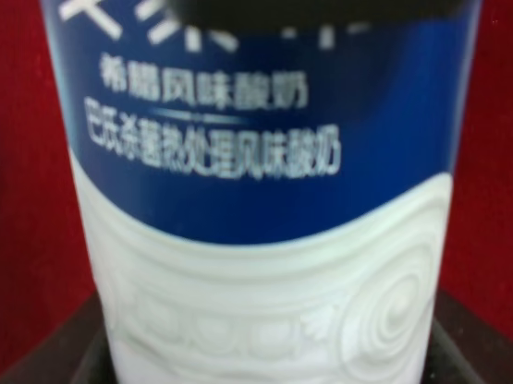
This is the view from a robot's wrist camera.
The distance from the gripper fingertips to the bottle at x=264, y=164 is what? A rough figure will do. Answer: approx 0.07 m
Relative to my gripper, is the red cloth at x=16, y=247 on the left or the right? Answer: Left, that's it.
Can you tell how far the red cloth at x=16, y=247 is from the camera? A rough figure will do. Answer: That's 0.38 m.
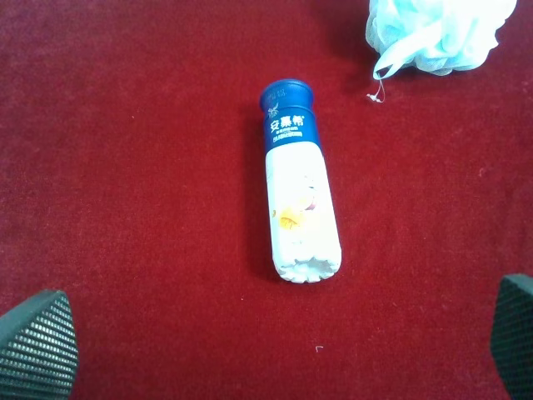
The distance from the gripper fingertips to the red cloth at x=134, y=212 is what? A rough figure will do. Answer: approx 0.32 m
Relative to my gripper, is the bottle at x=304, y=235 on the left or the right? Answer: Right, that's it.
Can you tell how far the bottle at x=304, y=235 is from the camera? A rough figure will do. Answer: That's 0.36 m.
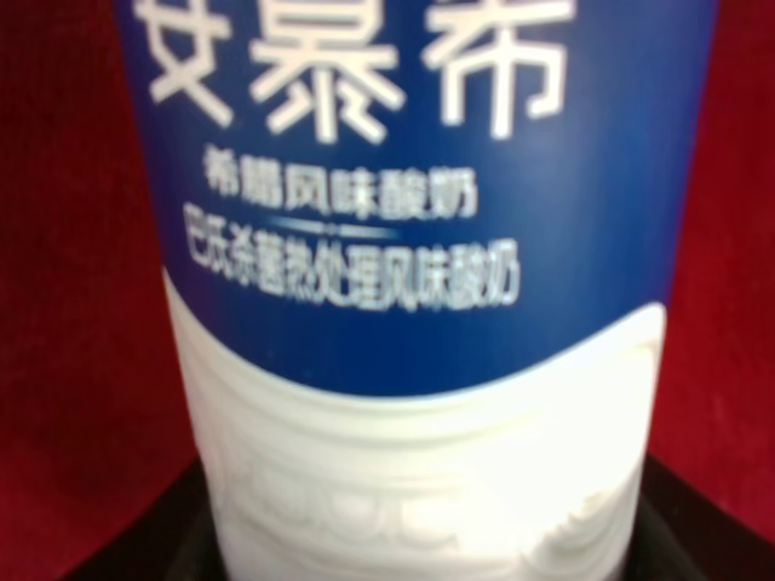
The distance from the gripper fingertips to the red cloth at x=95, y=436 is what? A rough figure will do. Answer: approx 0.09 m
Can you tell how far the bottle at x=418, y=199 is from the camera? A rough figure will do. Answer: That's 0.05 m.
